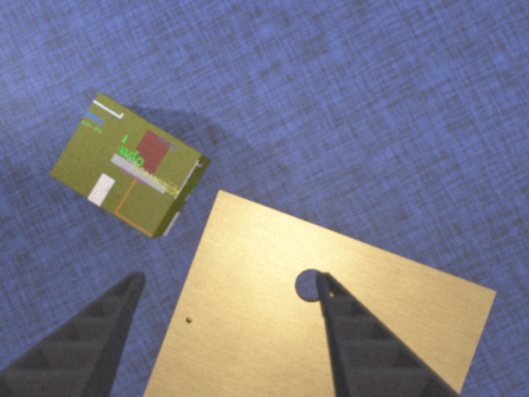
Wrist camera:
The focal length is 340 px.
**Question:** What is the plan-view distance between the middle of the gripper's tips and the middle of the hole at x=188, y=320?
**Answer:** ~8 cm

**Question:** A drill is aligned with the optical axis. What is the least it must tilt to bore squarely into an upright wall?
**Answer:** ~87 degrees

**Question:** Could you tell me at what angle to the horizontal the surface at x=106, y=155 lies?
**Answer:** ~0 degrees

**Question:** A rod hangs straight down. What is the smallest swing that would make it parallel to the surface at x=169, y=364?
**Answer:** ~90 degrees

